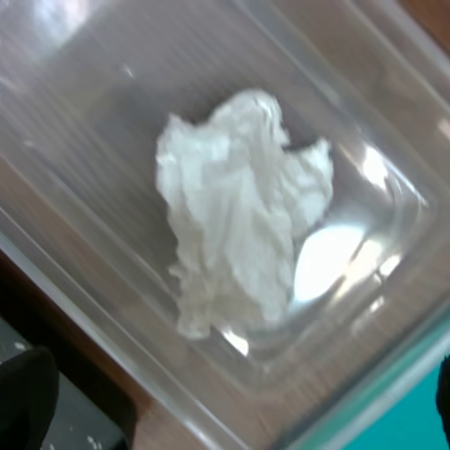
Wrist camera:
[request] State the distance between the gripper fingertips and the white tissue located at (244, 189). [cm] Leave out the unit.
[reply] 13.5
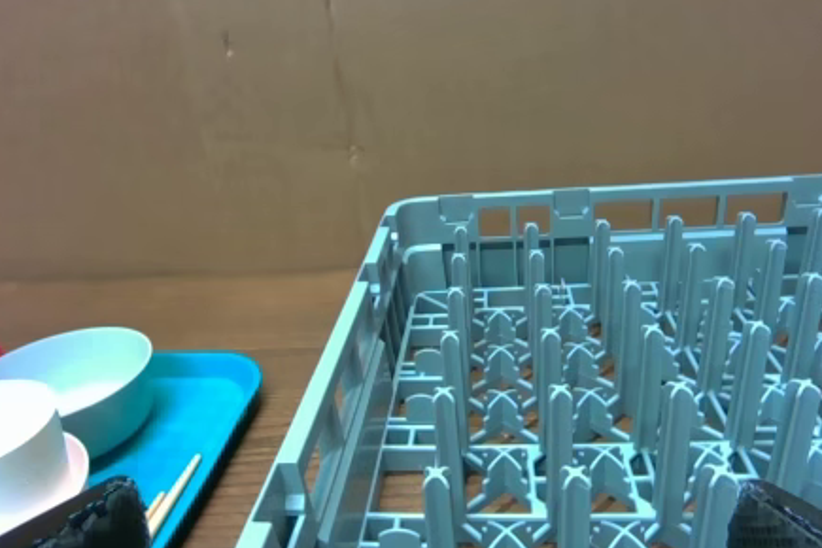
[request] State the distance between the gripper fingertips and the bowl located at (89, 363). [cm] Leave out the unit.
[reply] 44.3
